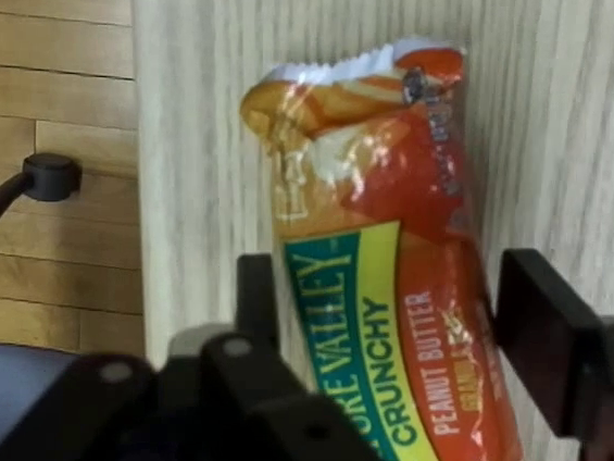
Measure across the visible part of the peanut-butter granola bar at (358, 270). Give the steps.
True size: about 4.0 cm
Endpoints: (288, 281), (480, 253)
Size in the image = sqrt((480 - 288)^2 + (281 - 253)^2) = 194 px
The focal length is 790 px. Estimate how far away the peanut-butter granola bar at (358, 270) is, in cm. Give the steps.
Depth = focal length * true size / size in the image = 790 * 4.0 / 194 = 16.3 cm
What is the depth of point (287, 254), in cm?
17.2
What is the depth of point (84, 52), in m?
0.902
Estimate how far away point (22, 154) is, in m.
0.946
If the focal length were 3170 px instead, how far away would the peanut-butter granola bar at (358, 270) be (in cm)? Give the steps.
Depth = focal length * true size / size in the image = 3170 * 4.0 / 194 = 65.4 cm
